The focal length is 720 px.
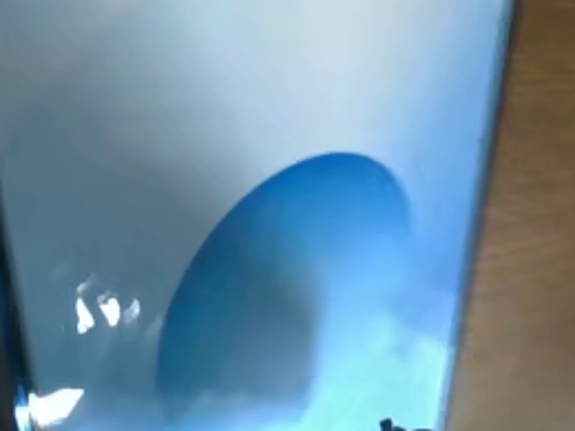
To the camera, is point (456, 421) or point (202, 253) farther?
point (456, 421)

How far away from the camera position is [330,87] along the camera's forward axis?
0.298 ft

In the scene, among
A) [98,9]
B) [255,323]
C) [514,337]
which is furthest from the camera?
[514,337]

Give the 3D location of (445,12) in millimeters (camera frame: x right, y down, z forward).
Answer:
(21, -28, 99)

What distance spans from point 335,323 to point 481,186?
0.114 ft

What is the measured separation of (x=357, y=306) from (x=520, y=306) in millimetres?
54

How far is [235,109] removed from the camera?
3.29 inches

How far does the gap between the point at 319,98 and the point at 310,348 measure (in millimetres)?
37

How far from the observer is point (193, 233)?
0.09 metres

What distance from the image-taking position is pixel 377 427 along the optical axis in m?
0.12

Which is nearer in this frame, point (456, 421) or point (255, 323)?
point (255, 323)

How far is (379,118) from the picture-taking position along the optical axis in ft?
0.32

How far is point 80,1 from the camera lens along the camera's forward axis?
0.226 feet

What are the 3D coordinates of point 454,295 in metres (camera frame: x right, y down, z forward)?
(0.028, 0.013, 0.125)

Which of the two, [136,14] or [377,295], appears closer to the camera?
[136,14]

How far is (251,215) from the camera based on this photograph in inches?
3.56

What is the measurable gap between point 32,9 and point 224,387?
56 mm

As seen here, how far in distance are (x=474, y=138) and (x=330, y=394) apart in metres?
0.04

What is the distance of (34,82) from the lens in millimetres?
69

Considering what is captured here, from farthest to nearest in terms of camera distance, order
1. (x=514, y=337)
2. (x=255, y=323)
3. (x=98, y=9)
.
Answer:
(x=514, y=337) → (x=255, y=323) → (x=98, y=9)

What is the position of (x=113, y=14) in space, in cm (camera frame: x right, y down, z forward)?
(-1.8, -2.0, 7.1)

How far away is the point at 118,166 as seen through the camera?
7.7 centimetres
